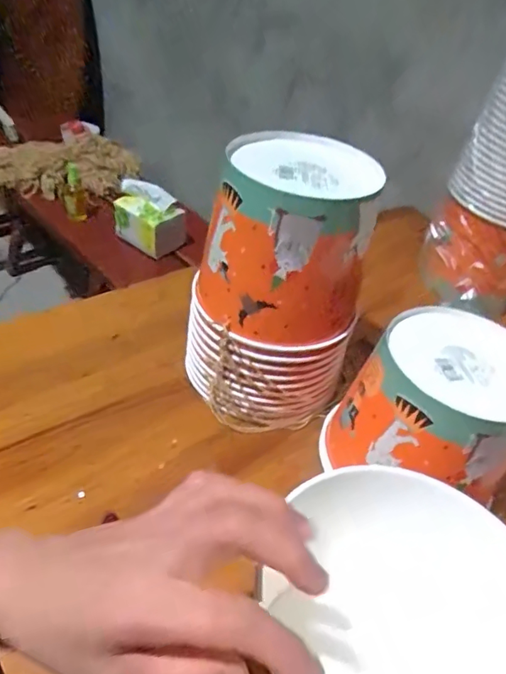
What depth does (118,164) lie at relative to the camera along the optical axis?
4.141 ft

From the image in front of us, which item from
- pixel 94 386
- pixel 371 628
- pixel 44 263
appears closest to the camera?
pixel 371 628

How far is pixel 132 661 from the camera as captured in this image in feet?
0.660

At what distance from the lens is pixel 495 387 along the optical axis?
397 millimetres

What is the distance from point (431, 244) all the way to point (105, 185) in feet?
2.666

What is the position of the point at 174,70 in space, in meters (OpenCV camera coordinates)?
(-0.151, -0.508, 0.979)

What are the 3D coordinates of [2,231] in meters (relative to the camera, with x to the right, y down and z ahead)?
(-0.778, -0.329, 1.537)

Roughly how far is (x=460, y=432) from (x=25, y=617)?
0.299 metres

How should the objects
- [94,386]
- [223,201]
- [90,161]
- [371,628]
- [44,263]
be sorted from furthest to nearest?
[44,263]
[90,161]
[94,386]
[223,201]
[371,628]

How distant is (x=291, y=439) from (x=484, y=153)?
1.375ft

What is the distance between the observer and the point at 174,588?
0.197m

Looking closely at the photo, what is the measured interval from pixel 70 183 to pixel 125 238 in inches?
9.43

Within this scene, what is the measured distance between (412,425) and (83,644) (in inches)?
10.64

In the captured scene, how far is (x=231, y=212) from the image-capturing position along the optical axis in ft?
1.313

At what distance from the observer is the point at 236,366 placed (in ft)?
1.503

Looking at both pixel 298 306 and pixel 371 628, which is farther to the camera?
pixel 298 306

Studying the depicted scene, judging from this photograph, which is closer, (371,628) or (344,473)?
(344,473)

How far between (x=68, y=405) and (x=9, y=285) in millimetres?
1340

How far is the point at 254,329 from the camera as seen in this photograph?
1.428ft

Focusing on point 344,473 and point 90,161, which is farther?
point 90,161

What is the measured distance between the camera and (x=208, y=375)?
0.488 m

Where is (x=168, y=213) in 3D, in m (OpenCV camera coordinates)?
(-0.172, -0.249, 1.016)

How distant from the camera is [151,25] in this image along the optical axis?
83.0 centimetres
